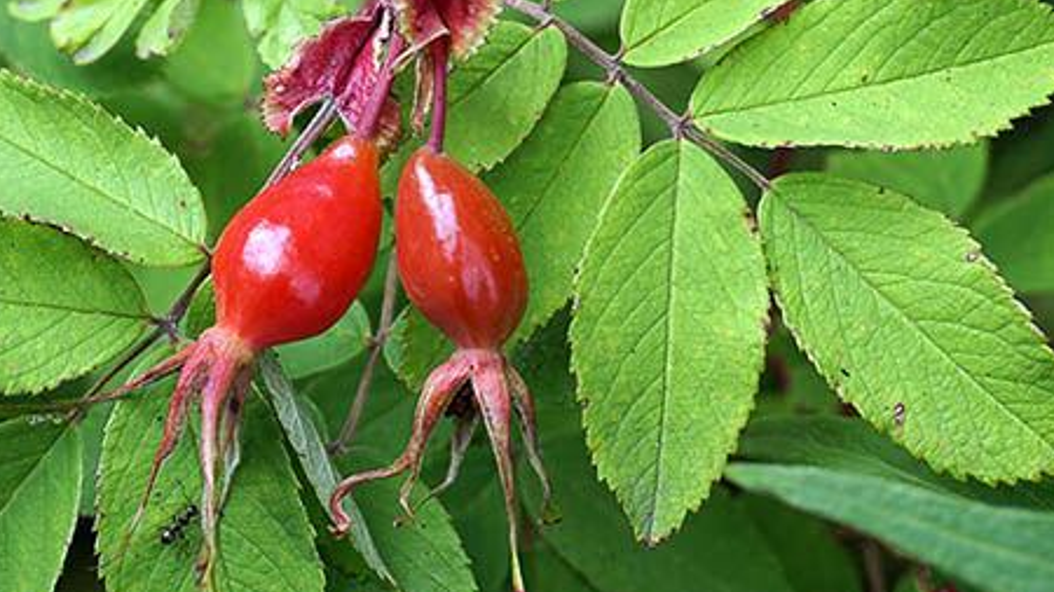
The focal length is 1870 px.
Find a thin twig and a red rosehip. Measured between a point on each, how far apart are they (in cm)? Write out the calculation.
Thin twig: pixel (371, 354), depth ~ 17.9 cm
Red rosehip: pixel (265, 310), depth ~ 14.5 cm
Gap across the image ~ 0.9 cm
Depth gap = 17.9 - 14.5 = 3.4 cm
Total distance = sqrt(gap across the image**2 + depth gap**2) = sqrt(0.9**2 + 3.4**2) = 3.5 cm
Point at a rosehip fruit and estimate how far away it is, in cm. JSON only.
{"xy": [471, 317], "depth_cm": 14.7}
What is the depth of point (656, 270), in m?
0.158
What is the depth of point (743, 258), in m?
0.159
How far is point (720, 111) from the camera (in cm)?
16.5
